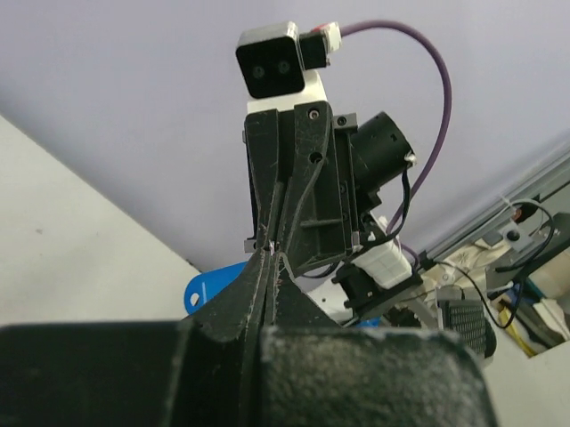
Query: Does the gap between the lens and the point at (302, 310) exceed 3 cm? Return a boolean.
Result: true
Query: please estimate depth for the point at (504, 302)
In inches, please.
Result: Estimated at 99.7 in.
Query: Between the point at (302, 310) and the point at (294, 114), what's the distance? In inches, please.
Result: It's about 6.7 in.
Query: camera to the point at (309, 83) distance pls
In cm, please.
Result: Around 24.8 cm.
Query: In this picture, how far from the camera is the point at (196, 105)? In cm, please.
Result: 72.9 cm, roughly.
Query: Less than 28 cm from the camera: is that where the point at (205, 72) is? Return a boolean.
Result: false
